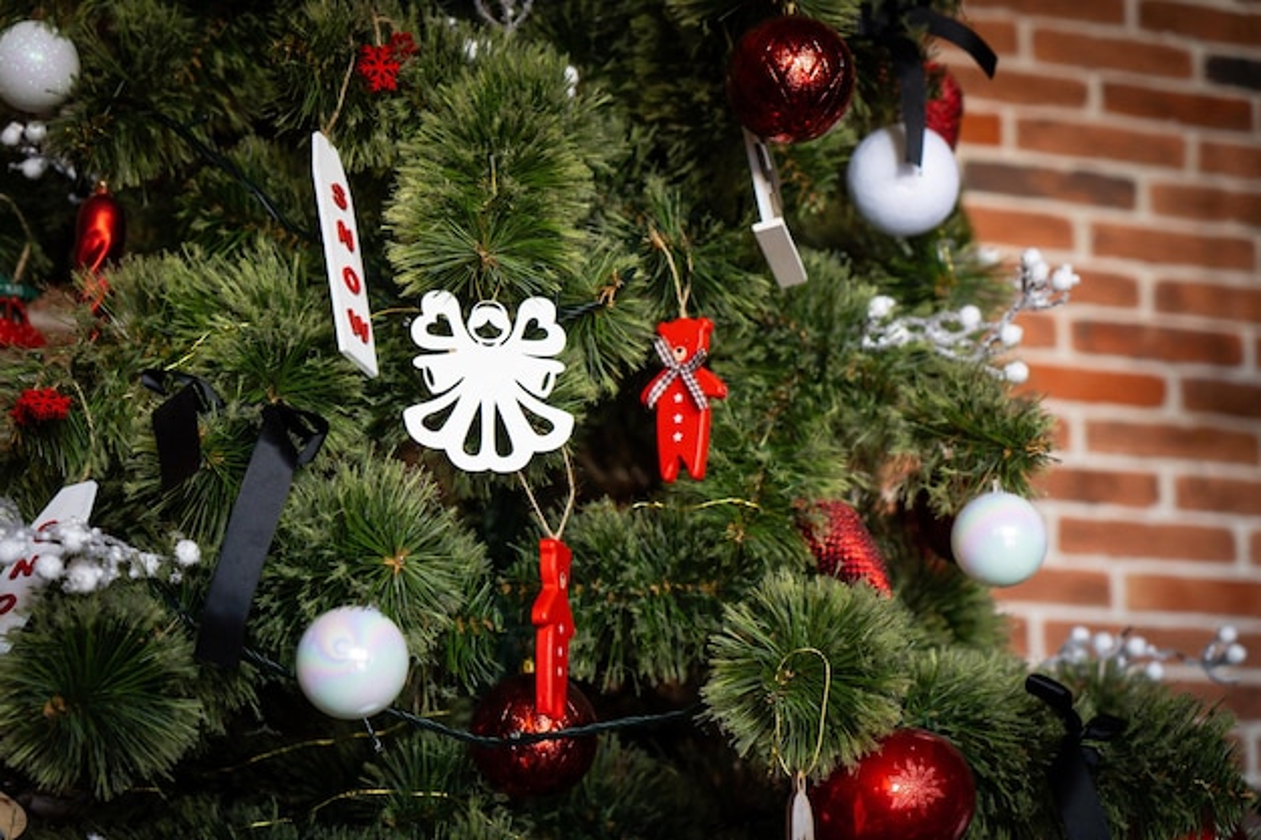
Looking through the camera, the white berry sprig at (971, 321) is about 1.16 meters away.
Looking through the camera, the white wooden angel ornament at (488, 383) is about 1.02 meters away.
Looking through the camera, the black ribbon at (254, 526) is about 0.97 meters away.
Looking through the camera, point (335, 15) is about 1.09 meters away.
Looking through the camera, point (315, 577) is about 1.00 meters away.
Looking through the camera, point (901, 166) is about 1.18 meters away.
